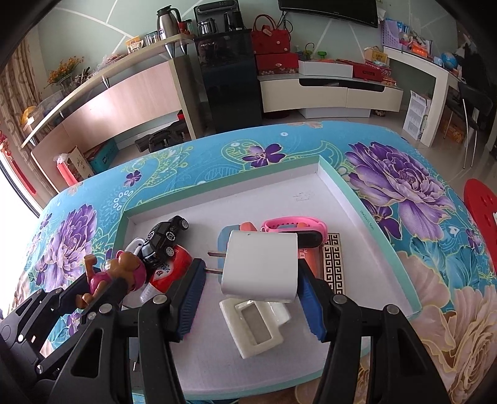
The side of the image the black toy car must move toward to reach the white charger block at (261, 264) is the right.
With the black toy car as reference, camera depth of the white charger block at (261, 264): closer.
